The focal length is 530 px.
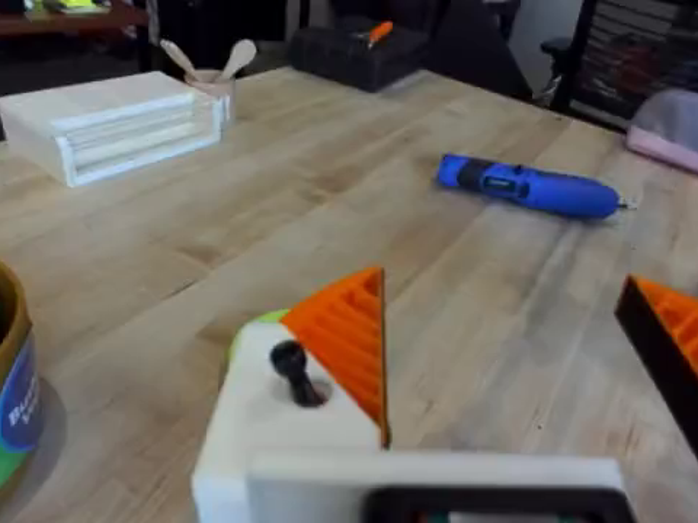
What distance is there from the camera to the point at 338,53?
88.6 centimetres

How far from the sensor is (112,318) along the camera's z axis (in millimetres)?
402

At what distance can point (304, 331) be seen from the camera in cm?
12.7

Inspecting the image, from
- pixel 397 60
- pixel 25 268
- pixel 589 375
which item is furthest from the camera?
pixel 397 60

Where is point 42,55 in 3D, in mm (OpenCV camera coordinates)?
(-1624, -1094, 2922)

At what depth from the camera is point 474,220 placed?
0.585m

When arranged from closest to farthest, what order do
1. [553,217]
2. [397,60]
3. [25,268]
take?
[25,268], [553,217], [397,60]

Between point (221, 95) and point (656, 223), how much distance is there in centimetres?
55.9

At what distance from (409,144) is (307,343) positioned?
0.646m

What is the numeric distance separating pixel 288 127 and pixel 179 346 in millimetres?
426

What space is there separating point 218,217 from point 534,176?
354mm

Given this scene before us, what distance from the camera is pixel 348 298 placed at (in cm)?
14.0

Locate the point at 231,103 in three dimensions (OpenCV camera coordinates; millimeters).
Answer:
(-151, -205, 700)

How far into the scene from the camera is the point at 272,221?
0.534m

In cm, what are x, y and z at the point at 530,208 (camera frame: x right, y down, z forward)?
(21.5, -6.3, 61.9)

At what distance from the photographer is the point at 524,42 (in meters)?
2.656

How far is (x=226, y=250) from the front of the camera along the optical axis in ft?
1.589

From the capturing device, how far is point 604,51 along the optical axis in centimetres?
169.1

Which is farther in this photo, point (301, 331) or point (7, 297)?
point (7, 297)

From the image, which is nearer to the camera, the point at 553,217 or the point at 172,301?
the point at 172,301

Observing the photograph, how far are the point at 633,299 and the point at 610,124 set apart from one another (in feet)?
5.996

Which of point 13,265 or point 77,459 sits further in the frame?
point 13,265

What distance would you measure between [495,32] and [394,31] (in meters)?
1.130
